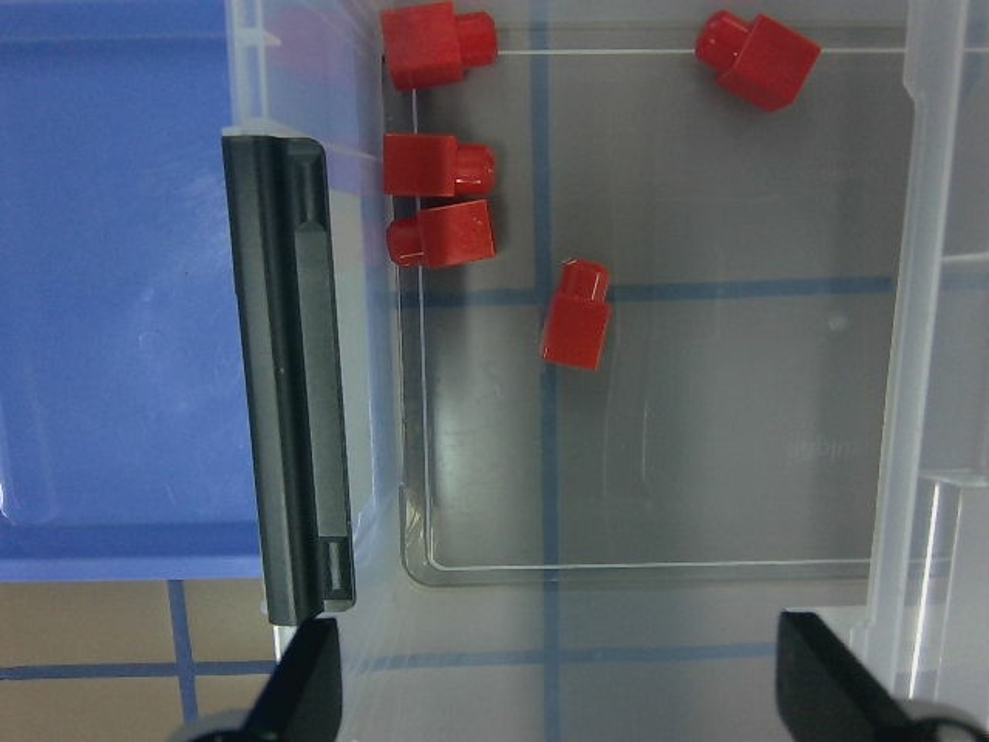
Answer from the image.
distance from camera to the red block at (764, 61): 14 in
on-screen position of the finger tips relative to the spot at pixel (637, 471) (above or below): below
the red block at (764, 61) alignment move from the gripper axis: right by 5 in, then up by 8 in
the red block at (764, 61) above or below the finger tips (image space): above
